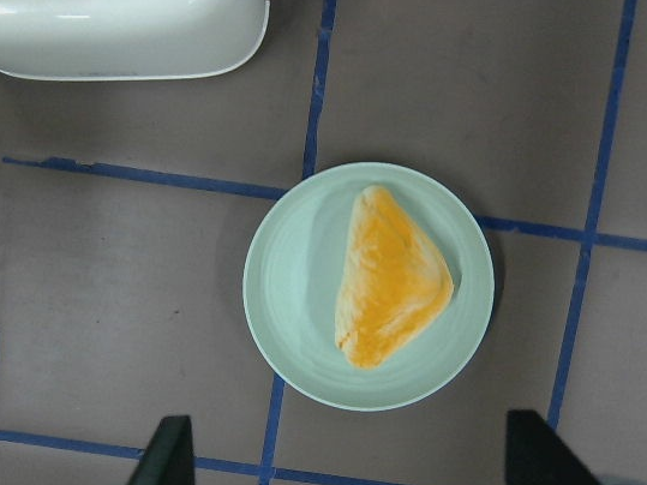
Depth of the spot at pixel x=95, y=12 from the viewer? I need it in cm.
28.3 centimeters
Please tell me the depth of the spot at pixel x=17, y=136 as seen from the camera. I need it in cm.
44.6 centimeters
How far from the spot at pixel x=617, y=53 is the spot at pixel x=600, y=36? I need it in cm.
1.9 centimeters
